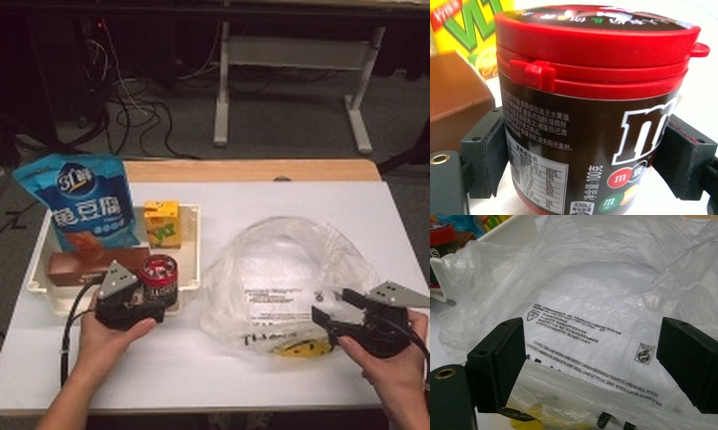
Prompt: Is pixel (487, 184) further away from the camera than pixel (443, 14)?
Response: no

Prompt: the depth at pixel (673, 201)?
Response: 14.0 cm

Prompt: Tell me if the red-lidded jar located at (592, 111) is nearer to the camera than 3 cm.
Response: no

